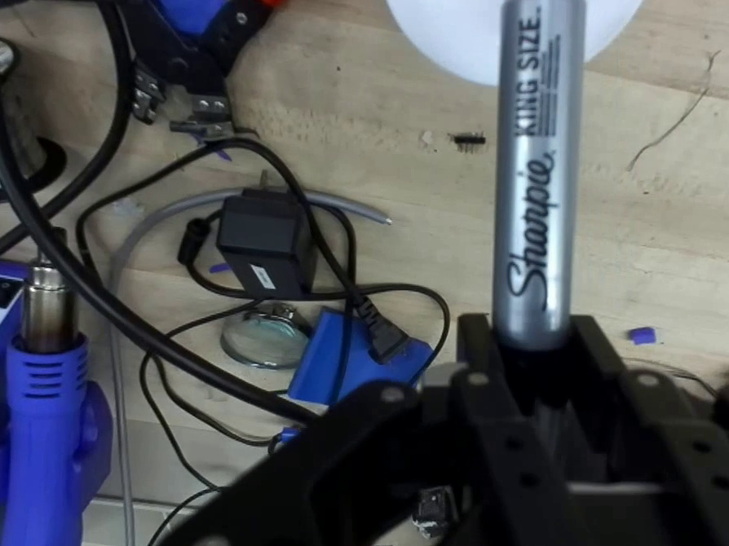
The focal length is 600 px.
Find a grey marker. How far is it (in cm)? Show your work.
Location: (538, 186)
Edges: (496, 172), (577, 175)
Size in the image = sqrt((577 - 496)**2 + (175 - 172)**2) = 81 px
Actual size ~ 2.0 cm
Distance = focal length * actual size / size in the image = 600 * 2.0 / 81 = 14.8 cm
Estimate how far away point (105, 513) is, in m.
0.543
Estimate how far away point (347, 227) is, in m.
0.336
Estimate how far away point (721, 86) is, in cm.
26.5
